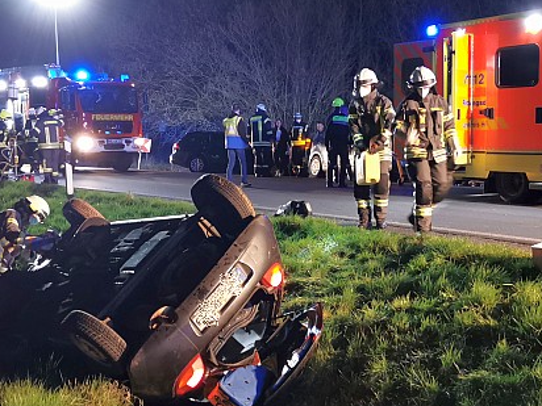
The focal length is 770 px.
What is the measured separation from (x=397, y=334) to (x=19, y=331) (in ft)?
7.69

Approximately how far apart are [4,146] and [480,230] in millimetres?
12013

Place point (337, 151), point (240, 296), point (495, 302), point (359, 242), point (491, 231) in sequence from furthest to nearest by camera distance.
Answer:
point (337, 151) → point (491, 231) → point (359, 242) → point (495, 302) → point (240, 296)

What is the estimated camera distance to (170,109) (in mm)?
29601

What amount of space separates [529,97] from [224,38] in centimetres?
1830

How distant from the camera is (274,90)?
27.2 m

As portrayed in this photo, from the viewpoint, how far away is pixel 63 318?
429 cm

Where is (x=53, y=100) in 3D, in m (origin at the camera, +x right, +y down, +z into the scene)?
(-6.00, -2.85, 21.98)

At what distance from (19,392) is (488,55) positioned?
9360 mm

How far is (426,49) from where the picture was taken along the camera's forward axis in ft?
42.5

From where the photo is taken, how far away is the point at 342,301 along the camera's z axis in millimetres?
5858

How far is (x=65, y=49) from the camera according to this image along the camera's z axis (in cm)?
3876

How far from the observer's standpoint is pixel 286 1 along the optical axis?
26.9 m

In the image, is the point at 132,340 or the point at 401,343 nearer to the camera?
the point at 132,340

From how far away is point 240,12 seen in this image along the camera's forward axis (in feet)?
90.7

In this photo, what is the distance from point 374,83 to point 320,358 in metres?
4.05

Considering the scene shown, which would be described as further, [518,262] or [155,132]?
[155,132]

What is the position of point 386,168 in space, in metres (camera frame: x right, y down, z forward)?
(1.25, -0.37, 8.32)

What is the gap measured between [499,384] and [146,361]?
1845 mm

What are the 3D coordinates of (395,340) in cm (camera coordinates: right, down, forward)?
(81, 90, 504)

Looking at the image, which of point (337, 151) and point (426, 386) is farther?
point (337, 151)

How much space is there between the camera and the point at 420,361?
15.4 feet

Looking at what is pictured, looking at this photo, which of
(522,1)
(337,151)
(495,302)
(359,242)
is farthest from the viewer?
(522,1)
